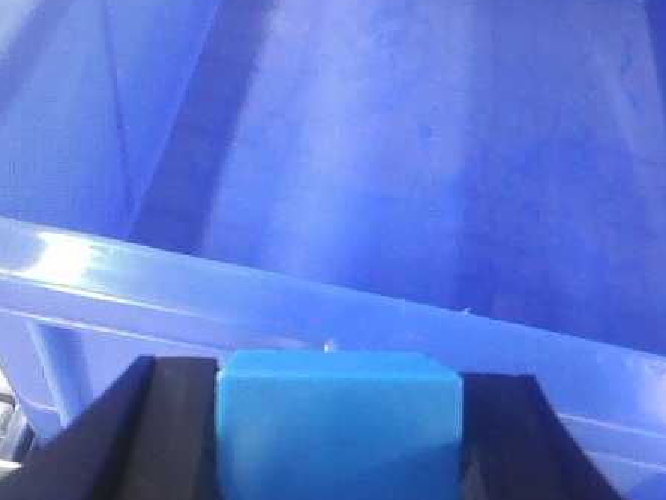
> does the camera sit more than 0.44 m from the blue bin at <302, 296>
no
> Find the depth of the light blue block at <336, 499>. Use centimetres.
10.1 cm
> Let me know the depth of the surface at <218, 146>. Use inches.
16.7 in
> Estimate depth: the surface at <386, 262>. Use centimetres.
39.9 cm
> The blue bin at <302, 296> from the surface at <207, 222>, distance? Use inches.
8.7 in
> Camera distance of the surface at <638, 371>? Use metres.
0.184 m
